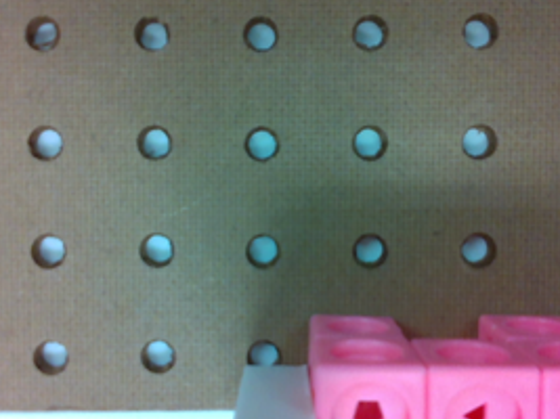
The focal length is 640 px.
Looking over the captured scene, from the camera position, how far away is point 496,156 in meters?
0.15

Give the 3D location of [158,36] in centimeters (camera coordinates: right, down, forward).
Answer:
(-2.9, -4.1, 15.3)

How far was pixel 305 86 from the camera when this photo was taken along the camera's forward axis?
0.15 metres

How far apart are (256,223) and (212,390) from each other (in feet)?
0.14

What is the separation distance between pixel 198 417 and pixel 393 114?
8.6 cm

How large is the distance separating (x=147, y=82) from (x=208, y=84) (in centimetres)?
1.4

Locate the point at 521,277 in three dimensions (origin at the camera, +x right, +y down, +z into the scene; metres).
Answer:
(0.056, 0.016, 0.150)

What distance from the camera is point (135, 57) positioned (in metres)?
0.15

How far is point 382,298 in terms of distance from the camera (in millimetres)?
151

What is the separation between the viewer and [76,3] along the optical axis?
0.15 m

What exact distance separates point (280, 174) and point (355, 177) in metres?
0.02

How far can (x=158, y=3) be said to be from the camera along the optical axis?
0.494 feet

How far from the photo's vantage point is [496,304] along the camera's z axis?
15.0cm

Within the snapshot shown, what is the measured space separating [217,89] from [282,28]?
21 mm

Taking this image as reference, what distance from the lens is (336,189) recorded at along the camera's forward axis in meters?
0.15

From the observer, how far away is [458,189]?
15.0cm

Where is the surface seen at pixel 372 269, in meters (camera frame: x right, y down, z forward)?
(0.022, 0.014, 0.151)

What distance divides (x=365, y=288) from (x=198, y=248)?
1.60 inches
